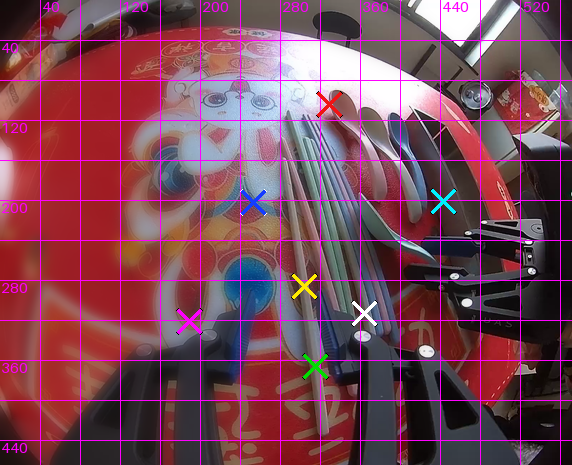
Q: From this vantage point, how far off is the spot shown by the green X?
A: 13.2 centimeters
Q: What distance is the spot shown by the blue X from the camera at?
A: 16.6 centimeters
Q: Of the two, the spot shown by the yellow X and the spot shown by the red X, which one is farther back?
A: the spot shown by the red X
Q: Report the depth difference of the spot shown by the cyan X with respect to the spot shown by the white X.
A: 5.6 centimeters
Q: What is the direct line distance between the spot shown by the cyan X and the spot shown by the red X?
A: 18.4 centimeters
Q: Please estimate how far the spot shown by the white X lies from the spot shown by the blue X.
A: 11.9 centimeters
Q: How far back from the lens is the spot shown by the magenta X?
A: 12.6 centimeters
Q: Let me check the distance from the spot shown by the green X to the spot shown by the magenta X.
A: 9.0 centimeters
